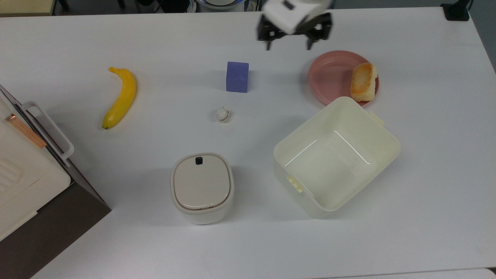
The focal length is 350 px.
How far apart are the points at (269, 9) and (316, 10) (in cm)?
7.9
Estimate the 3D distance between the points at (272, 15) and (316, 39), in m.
0.190
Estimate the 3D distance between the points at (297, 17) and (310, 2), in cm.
3.2
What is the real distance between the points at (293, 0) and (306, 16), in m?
0.035
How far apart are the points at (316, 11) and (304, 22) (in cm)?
4.9
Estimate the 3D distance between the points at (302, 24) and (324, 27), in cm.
7.8
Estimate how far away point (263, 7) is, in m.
0.576
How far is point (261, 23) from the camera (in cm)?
69.2
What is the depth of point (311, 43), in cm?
74.9
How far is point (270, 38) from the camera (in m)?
0.717
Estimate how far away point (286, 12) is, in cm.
56.5
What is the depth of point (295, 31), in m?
0.702
